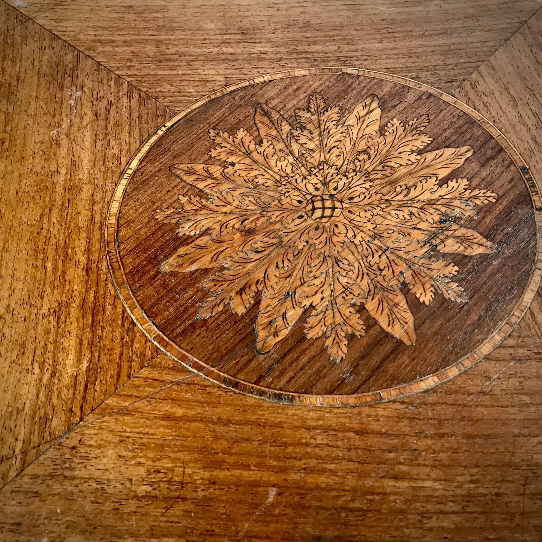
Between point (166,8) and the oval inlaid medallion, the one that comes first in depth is the oval inlaid medallion.
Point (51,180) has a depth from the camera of 527 millimeters.
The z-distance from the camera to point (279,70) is 566 millimeters.
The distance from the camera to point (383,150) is 522 millimeters.
